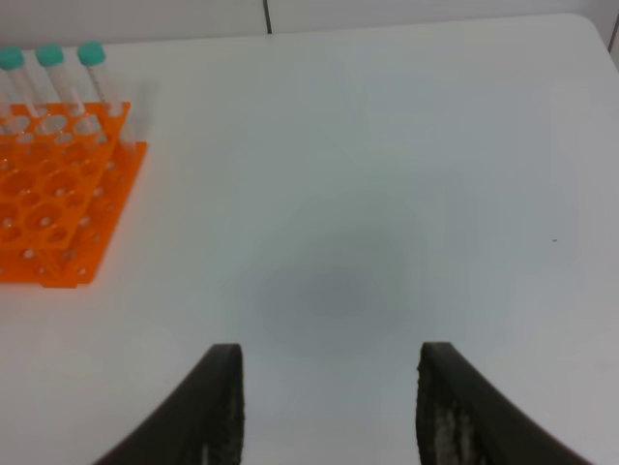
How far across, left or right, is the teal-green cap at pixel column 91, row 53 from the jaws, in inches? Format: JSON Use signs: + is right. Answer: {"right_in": -6.5}
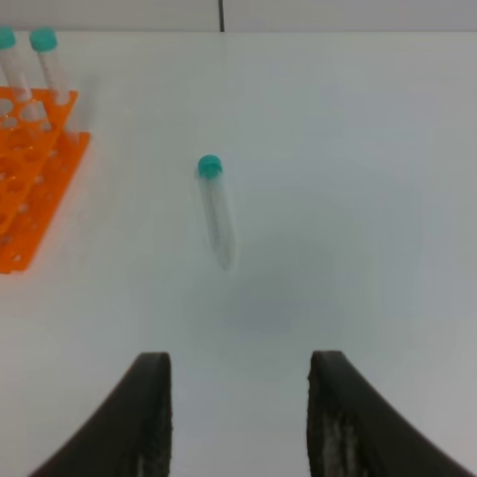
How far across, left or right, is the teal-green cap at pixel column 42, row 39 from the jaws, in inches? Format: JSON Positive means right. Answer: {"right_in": -5.1}
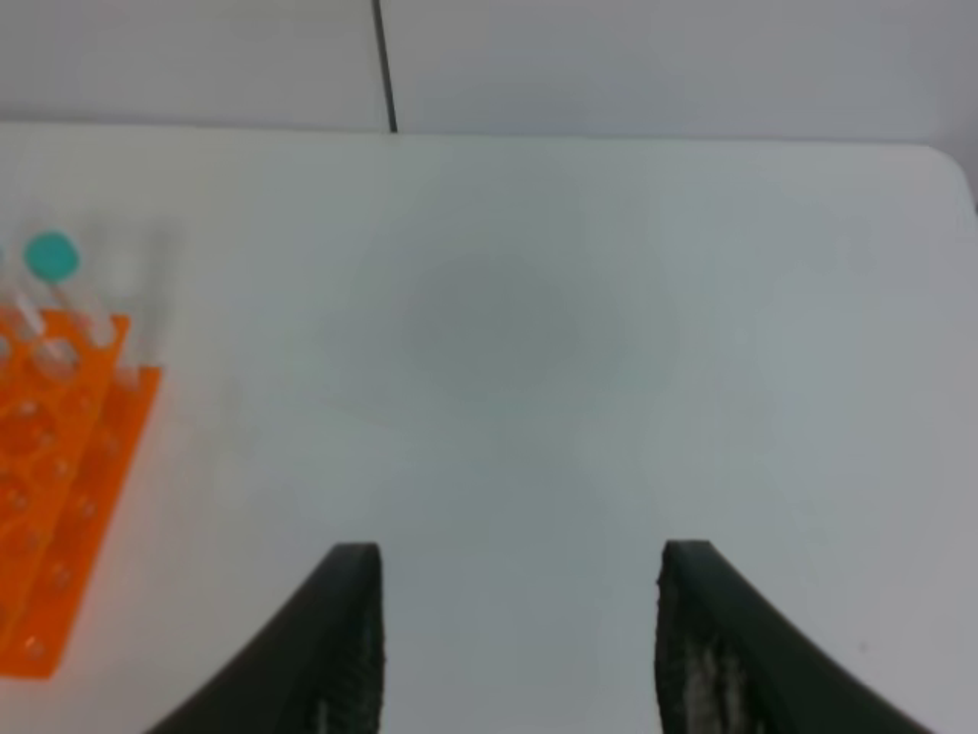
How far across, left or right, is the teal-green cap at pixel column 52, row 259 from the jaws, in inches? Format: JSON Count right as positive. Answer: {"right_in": -6.8}
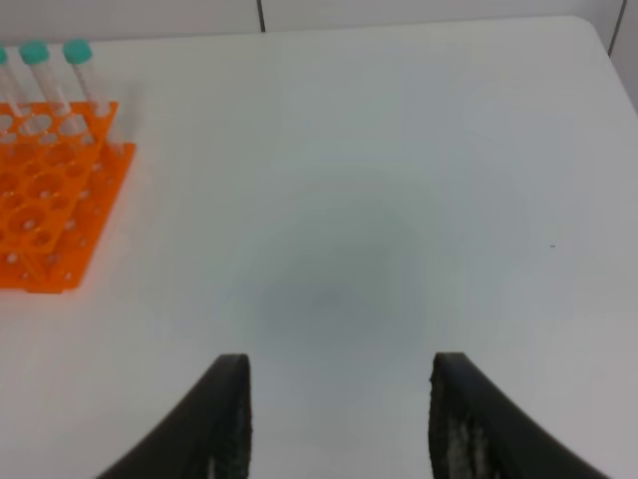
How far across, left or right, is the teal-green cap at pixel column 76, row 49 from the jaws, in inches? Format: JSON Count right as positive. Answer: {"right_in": -7.0}
